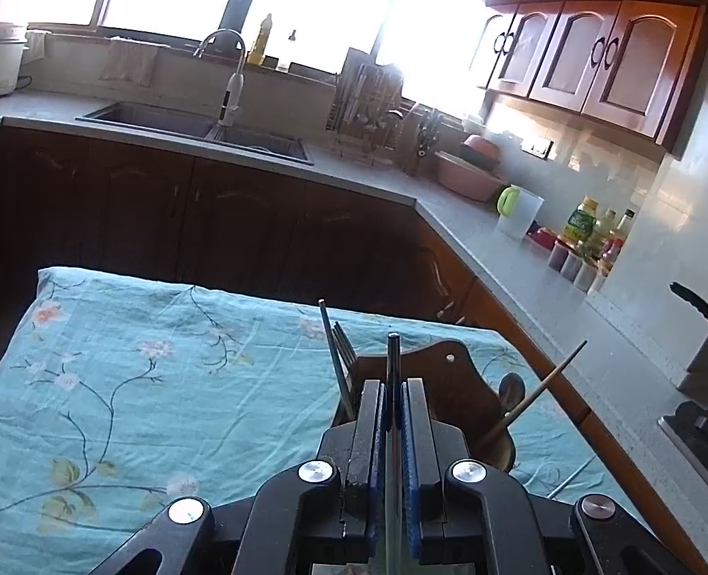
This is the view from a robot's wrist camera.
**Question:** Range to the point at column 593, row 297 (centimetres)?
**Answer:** 97.3 cm.

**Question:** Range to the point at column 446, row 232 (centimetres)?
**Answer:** 113.9 cm.

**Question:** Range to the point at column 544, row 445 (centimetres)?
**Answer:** 51.9 cm.

